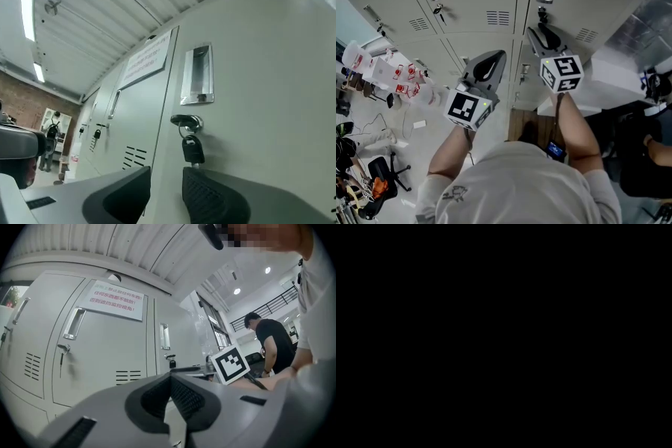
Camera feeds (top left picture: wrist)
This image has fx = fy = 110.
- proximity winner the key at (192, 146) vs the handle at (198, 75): the key
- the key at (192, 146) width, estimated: 20mm
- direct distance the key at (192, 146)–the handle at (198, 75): 104mm
